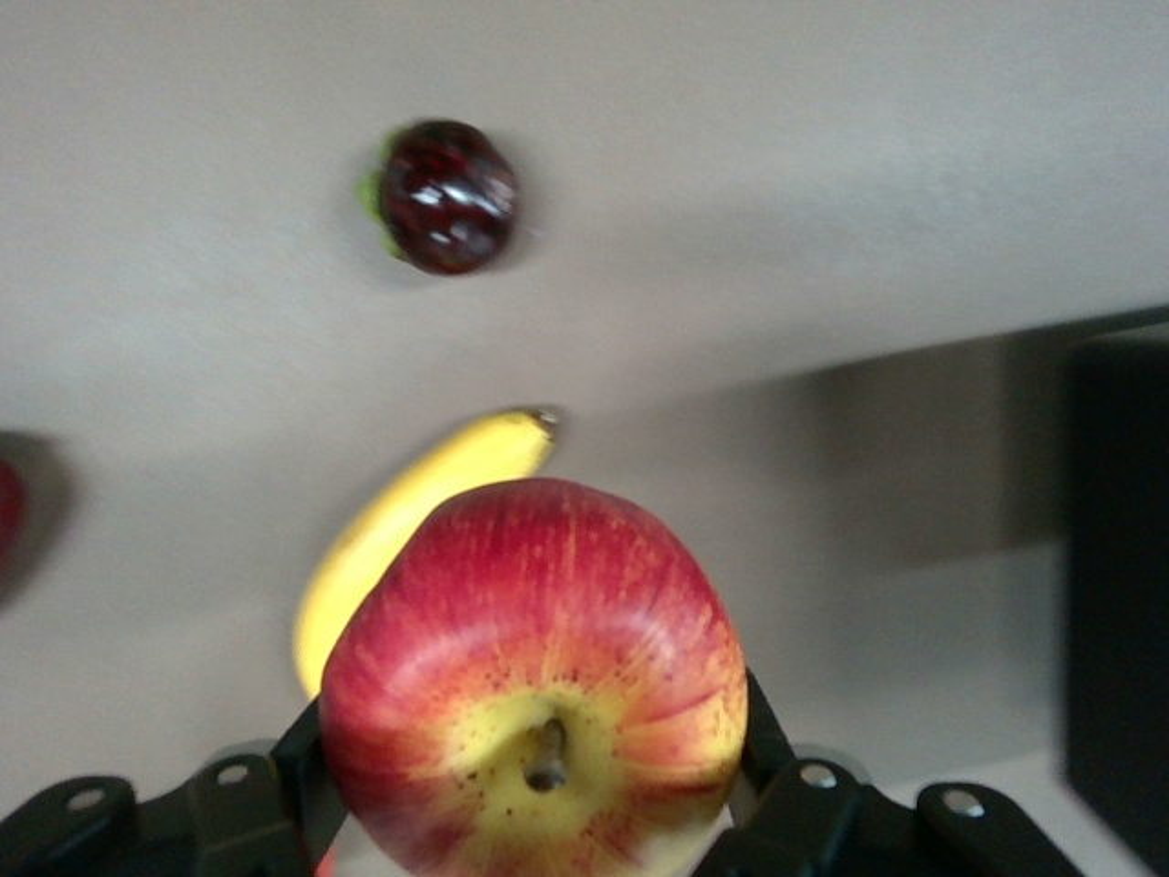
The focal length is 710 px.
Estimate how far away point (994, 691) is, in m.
0.415
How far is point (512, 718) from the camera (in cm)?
11.5
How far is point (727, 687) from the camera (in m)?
0.120
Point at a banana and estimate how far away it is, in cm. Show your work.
Position in the image: (501, 446)
Edges: (295, 647), (528, 410)
Size in the image = sqrt((528 - 295)^2 + (647 - 410)^2) = 332 px
Actual size ≈ 15.6 cm
Depth = focal length * actual size / size in the image = 710 * 15.6 / 332 = 33.4 cm
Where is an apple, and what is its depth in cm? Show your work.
Position in the image: (534, 686)
Edges: (324, 677), (744, 677)
Size in the image = 744 - 324 = 420 px
Actual size ≈ 7.2 cm
Depth = focal length * actual size / size in the image = 710 * 7.2 / 420 = 12.2 cm
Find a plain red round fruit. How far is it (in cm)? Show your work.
Position in the image: (448, 192)
Edges: (447, 121), (447, 273)
Size in the image = 273 - 121 = 152 px
Actual size ≈ 5.7 cm
Depth = focal length * actual size / size in the image = 710 * 5.7 / 152 = 26.6 cm
